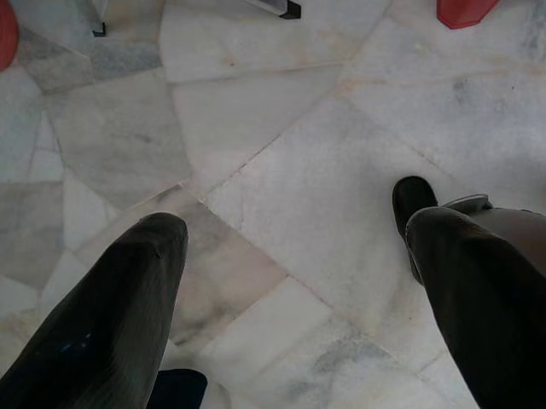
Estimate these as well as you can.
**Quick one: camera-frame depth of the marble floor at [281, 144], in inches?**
25.8 in

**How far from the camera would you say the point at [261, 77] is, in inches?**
25.6 in

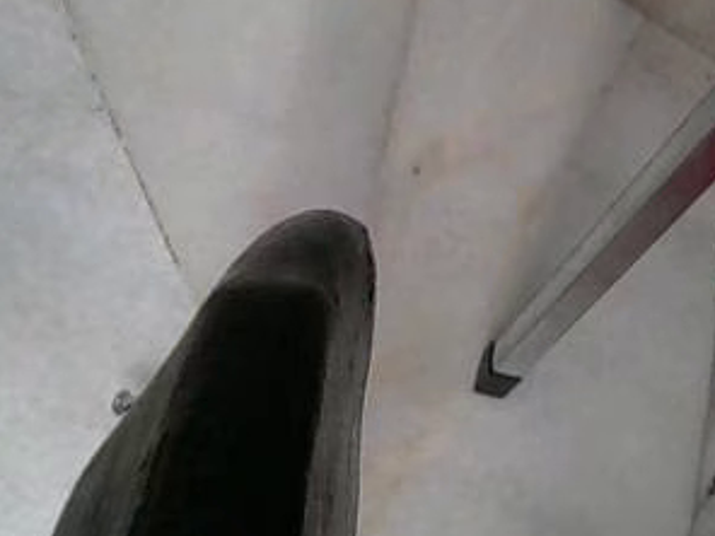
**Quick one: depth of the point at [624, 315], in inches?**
25.8 in

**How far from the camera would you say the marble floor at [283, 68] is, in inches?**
24.4 in

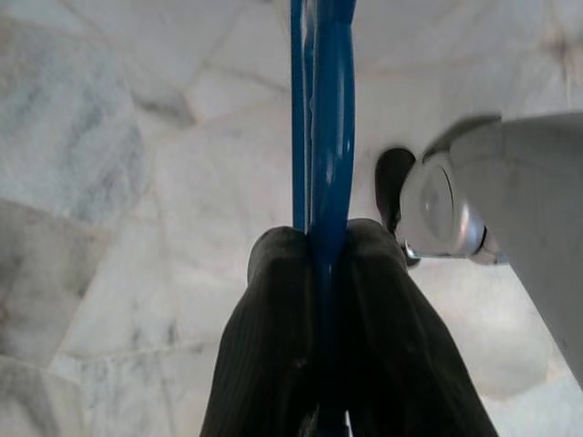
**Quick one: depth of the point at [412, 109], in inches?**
23.2 in

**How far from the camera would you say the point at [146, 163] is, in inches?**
25.5 in

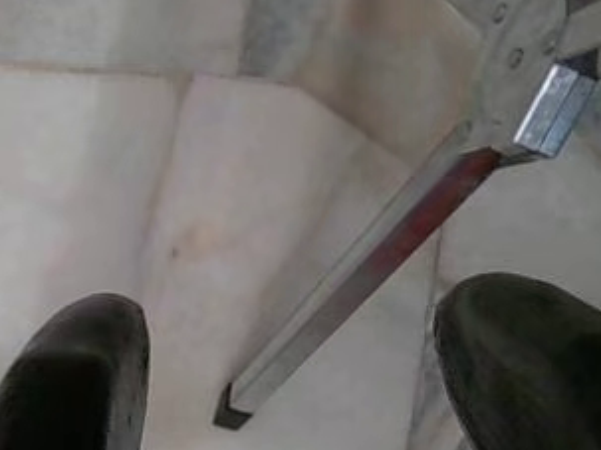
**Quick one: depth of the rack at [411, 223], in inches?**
16.8 in

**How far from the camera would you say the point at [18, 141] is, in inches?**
23.3 in

